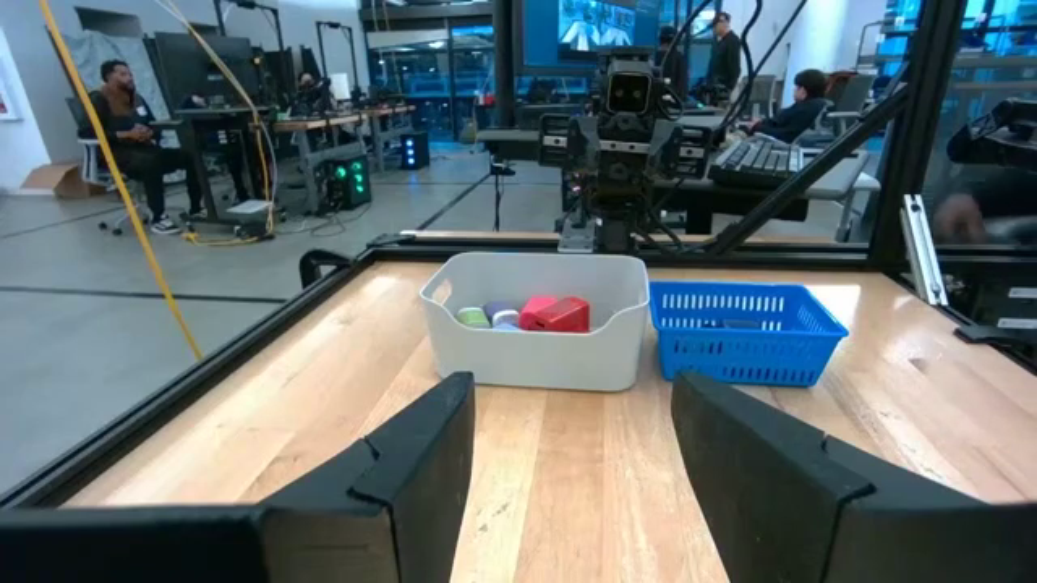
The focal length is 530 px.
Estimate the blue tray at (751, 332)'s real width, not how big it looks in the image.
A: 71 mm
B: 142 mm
B
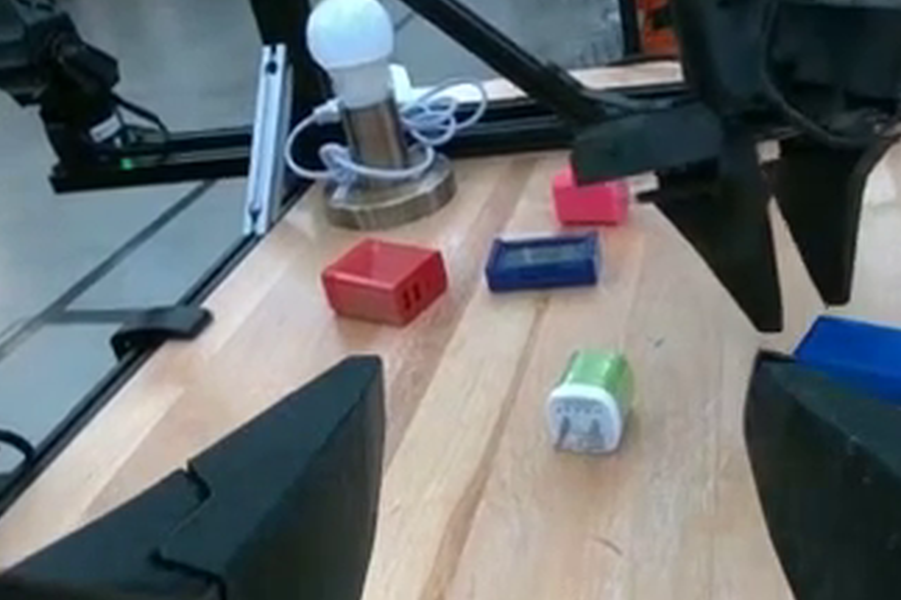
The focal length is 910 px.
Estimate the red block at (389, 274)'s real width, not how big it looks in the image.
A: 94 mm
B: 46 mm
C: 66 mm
B
